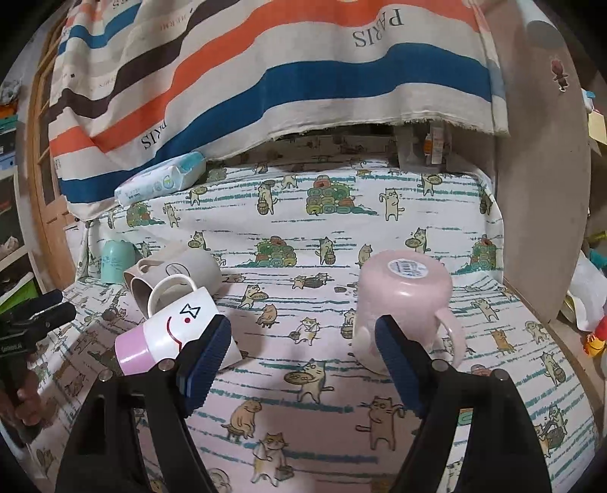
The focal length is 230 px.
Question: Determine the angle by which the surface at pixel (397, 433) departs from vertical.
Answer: about 90 degrees

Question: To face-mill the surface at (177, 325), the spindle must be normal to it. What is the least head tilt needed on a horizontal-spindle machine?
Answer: about 61 degrees

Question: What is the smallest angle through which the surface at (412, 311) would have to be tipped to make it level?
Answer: about 81 degrees

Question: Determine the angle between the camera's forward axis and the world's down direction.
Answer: about 68 degrees

